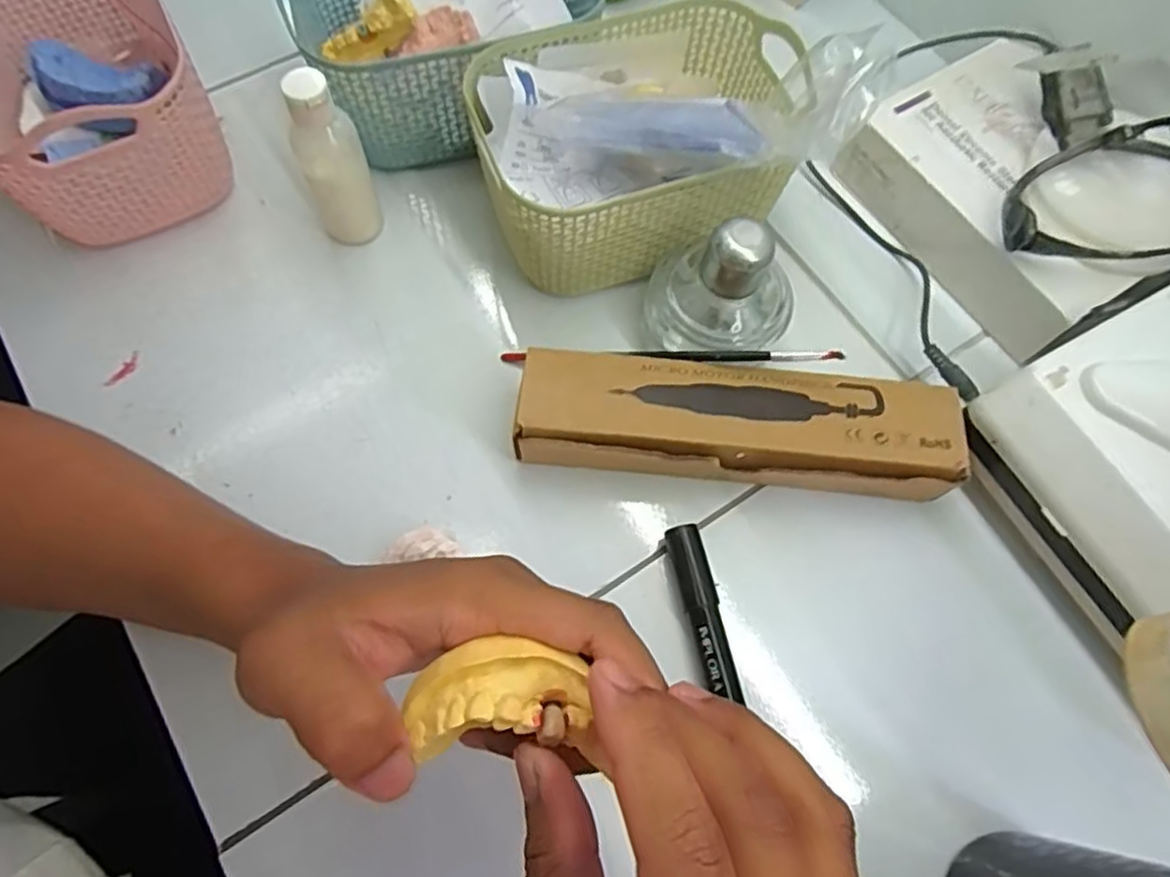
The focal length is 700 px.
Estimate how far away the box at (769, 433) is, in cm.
35.2
